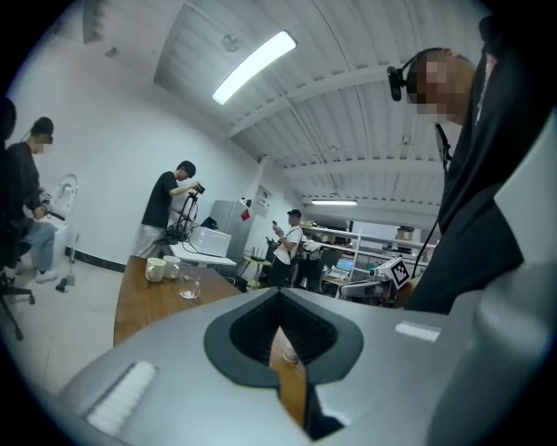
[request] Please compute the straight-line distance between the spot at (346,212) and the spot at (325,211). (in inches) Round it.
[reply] Roughly 26 inches in a straight line.
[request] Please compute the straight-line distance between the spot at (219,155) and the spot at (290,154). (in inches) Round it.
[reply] Roughly 54 inches in a straight line.
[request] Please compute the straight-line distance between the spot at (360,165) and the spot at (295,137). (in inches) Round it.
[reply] Roughly 49 inches in a straight line.
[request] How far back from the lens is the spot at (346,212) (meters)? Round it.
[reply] The spot at (346,212) sits about 3.55 meters away.
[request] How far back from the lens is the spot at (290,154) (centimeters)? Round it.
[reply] The spot at (290,154) sits about 253 centimeters away.
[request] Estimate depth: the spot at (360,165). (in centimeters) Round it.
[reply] The spot at (360,165) sits about 197 centimeters away.
